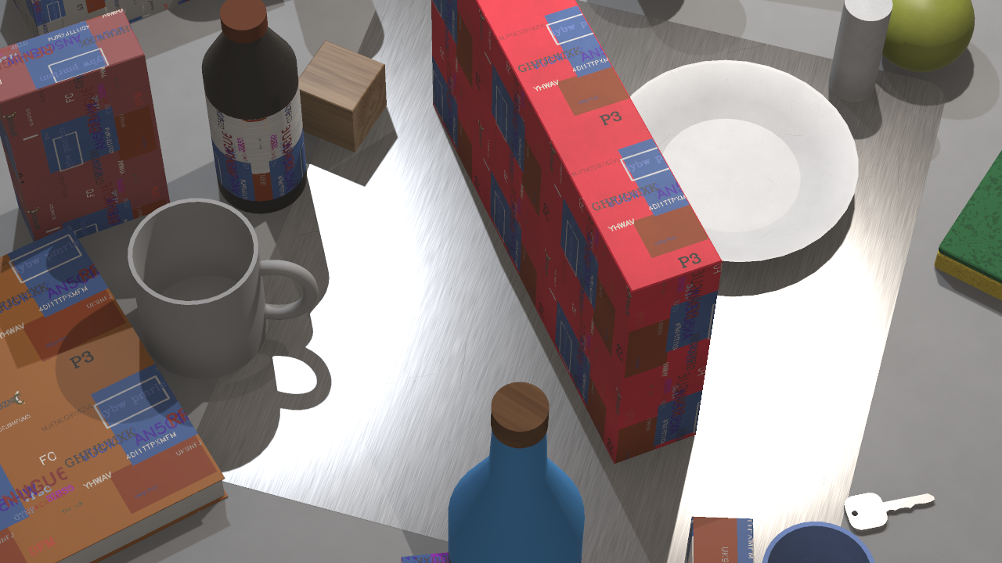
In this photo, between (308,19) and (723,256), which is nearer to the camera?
(723,256)

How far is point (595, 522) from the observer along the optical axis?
1555 millimetres

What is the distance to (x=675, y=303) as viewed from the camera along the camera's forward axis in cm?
144.3

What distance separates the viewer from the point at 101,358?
159.1 centimetres

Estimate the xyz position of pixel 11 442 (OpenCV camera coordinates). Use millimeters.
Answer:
(-313, 103, 1555)

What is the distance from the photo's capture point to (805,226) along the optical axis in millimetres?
1670

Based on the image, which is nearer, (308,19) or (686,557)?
(686,557)

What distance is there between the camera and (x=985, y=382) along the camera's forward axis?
1618 millimetres

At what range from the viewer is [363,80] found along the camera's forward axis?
1.695 metres

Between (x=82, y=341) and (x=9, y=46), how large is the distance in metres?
0.199

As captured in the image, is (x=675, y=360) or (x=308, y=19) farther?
(x=308, y=19)

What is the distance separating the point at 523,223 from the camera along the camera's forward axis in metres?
1.604

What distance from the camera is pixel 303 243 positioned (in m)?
1.675

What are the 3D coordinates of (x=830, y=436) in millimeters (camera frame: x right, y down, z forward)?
(216, 102, 1593)

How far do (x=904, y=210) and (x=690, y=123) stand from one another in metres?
0.163

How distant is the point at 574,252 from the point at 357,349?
0.199m

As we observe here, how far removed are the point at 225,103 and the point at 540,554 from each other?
429mm
